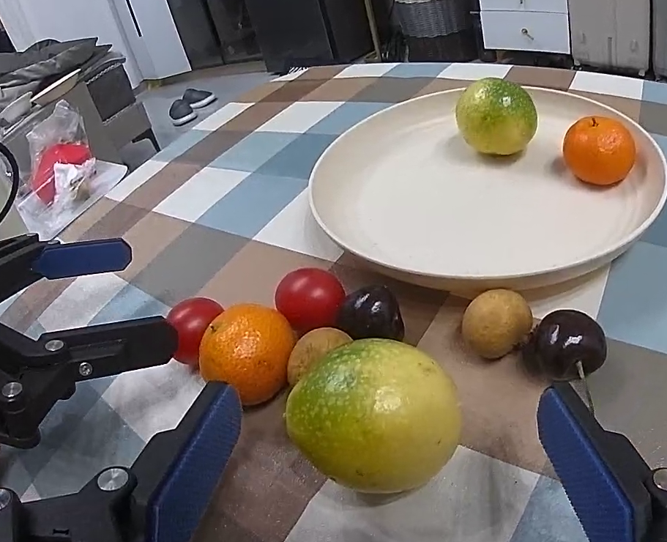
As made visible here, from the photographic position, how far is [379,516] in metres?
0.131

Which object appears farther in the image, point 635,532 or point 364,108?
point 364,108

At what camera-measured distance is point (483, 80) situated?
23.7cm

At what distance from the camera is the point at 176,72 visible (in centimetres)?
286.3

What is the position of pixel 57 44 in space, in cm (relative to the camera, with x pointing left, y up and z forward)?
(117.3, 91.9, 142.7)

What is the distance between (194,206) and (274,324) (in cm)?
19.4

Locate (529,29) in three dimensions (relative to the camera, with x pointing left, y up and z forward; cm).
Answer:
(-68.7, 88.7, 134.9)

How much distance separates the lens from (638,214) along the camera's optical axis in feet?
0.594

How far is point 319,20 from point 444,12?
0.607m

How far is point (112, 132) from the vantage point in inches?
63.14

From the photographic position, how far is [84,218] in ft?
1.277

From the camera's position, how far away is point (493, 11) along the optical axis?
138.6cm

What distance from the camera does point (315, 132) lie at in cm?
37.0

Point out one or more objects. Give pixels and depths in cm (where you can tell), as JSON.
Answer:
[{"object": "small brown fruit", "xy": [315, 349]}, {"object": "stemmed dark cherry", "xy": [565, 340], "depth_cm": 13.6}, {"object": "large green-yellow fruit", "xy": [373, 415], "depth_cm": 11.2}]

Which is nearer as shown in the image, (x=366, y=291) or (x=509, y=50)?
(x=366, y=291)

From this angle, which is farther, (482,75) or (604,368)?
(482,75)

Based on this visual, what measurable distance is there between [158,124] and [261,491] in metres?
2.462

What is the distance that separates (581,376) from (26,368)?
189 mm
